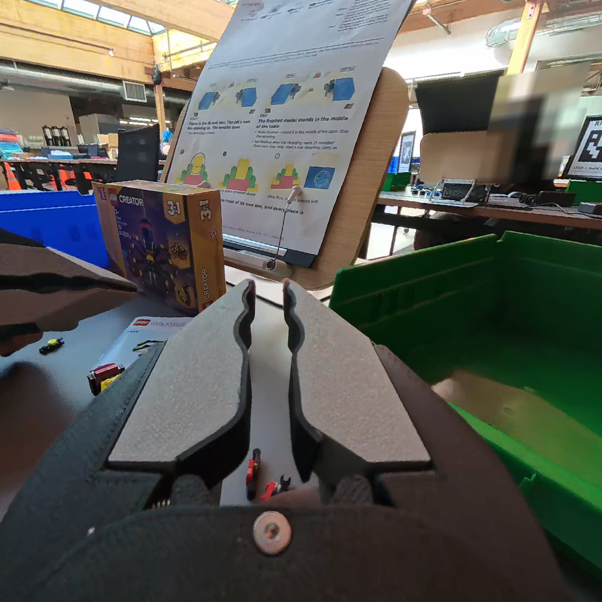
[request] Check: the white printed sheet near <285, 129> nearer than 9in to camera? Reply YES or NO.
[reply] NO
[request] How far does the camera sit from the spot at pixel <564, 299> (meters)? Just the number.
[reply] 0.370
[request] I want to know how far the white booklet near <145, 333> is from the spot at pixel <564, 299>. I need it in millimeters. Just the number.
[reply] 444
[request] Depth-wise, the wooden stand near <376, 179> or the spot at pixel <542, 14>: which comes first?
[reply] wooden stand near <376, 179>
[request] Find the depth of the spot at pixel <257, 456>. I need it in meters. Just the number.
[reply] 0.193
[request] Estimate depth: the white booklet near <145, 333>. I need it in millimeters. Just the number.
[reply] 316
